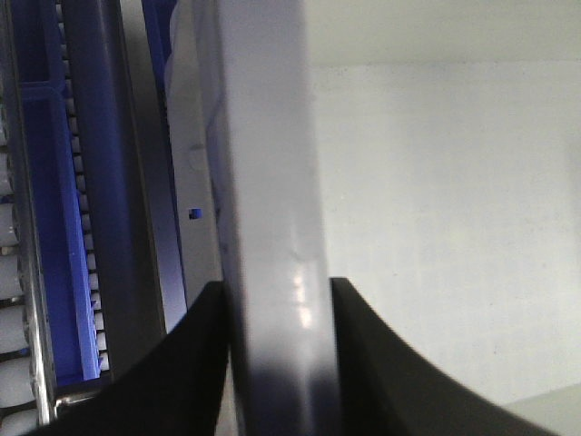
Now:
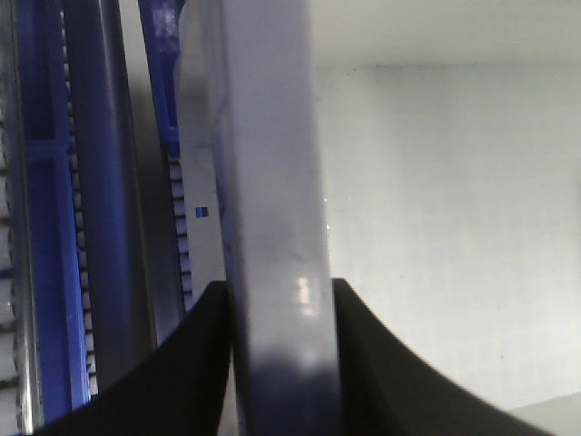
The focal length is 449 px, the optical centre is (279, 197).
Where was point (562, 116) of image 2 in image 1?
[560, 53]
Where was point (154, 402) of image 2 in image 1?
on the gripper
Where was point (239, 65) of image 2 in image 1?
moved
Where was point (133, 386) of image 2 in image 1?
on the gripper
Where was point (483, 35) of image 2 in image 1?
out of view
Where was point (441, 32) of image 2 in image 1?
out of view
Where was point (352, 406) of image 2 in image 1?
on the gripper
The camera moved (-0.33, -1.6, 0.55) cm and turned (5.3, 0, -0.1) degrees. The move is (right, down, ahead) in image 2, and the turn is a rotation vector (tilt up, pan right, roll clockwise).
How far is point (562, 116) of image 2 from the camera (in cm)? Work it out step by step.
Match in image 1: (560, 53)
Lens distortion: small
With the camera's turn undone = (560, 53) rotated by (-5.3, 0, 0.1) degrees = (553, 98)
Parallax in y = 98 − 116 = -18 px
Pixels from centre = 98 − 197 = -99 px
Depth = (focal length × move down − pixels from centre × move ahead) / parallax = (449 × (-1.6) − (-99) × 0.55) / (-18) = (-718.4 − (-54.45)) / (-18) = -663.95 / (-18) = 36.9 cm
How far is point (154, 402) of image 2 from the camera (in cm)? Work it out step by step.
Match in image 1: it moves with the camera, so can't triangulate
Depth ≈ 6.8 cm
